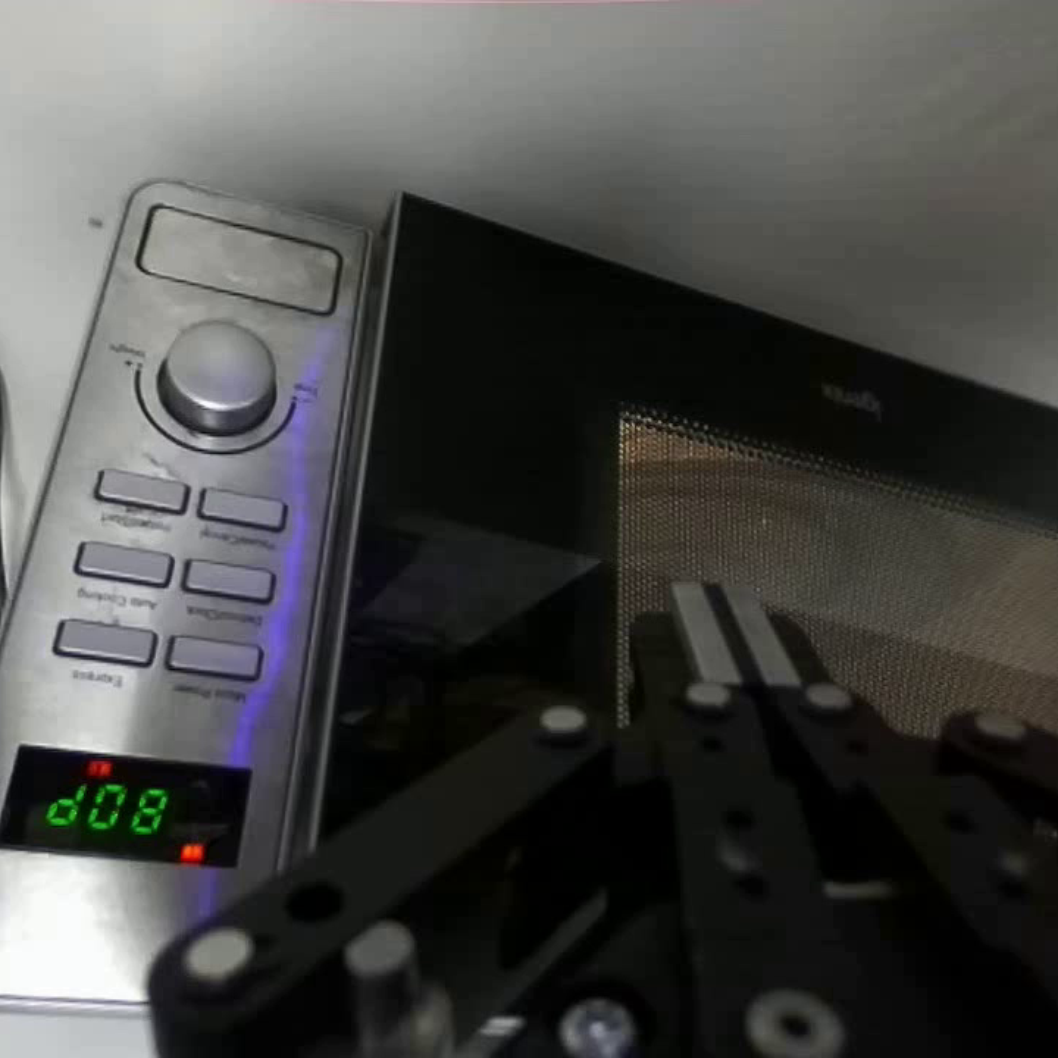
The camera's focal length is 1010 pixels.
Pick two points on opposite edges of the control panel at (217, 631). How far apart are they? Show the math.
True size ≈ 8.3 cm
Endpoints: (20, 575), (335, 665)
Size in the image = sqrt((335 - 20)^2 + (665 - 575)^2) = 328 px
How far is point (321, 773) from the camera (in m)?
0.249
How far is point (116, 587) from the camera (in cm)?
26.4
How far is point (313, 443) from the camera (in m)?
0.301
